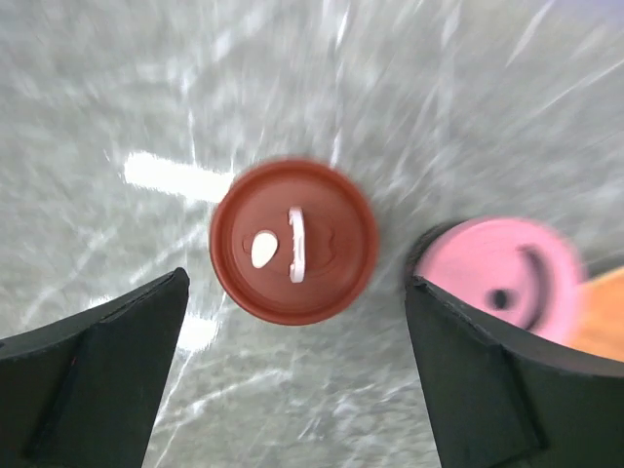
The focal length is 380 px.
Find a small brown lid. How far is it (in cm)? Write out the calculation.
Position in the image: (341, 244)
Opposite edges: (210, 242), (378, 242)
Size in pixels = 378 - 210 = 168 px
Real size ≈ 11.3 cm
Distance = focal length * real size / size in pixels = 380 * 11.3 / 168 = 25.6 cm
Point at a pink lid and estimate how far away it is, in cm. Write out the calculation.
Position in the image: (510, 267)
Opposite edges: (442, 236), (579, 298)
Size in pixels = sqrt((579 - 442)^2 + (298 - 236)^2) = 150 px
Real size ≈ 11.5 cm
Distance = focal length * real size / size in pixels = 380 * 11.5 / 150 = 29.1 cm
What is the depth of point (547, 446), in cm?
6.4
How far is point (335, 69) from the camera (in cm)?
34.2
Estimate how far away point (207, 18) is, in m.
0.331
